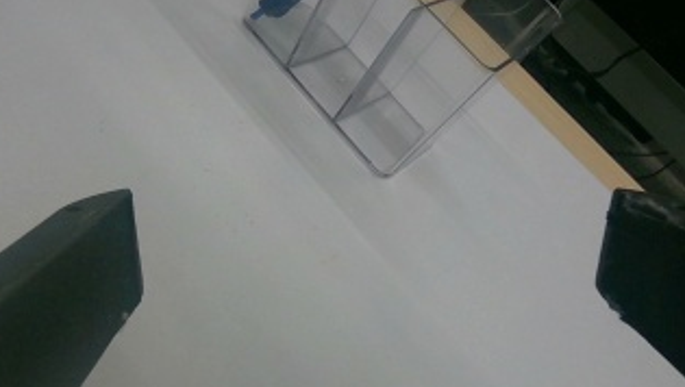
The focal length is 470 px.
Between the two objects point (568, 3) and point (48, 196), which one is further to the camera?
point (568, 3)

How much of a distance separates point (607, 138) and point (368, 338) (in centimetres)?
194.6

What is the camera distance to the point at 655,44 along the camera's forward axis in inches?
56.76

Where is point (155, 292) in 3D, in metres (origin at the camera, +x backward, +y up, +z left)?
(-0.170, -0.036, 0.068)

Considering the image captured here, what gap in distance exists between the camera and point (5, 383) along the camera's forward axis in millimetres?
57

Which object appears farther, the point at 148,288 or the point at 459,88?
the point at 459,88

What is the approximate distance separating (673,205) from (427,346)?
0.509ft

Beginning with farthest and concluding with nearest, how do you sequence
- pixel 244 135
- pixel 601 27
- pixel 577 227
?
pixel 601 27, pixel 577 227, pixel 244 135

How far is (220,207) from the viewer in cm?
20.0

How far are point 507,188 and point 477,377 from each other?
127 mm

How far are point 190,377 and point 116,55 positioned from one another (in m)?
0.15

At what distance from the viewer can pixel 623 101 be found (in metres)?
1.43

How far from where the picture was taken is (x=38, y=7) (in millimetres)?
208

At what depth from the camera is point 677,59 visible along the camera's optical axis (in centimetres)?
148.5

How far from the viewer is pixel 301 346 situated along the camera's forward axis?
0.19m

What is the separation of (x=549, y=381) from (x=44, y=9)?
298 mm

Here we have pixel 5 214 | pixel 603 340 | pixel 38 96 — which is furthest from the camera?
pixel 603 340

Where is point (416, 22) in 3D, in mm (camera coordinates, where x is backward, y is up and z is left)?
(-198, 72, -31)

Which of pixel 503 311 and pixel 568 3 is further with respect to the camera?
pixel 568 3

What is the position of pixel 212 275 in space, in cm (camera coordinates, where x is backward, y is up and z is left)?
(-18.3, -3.2, 5.1)

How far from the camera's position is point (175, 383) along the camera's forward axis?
0.16 metres

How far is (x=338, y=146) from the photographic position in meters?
0.25

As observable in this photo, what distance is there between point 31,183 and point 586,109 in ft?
6.69
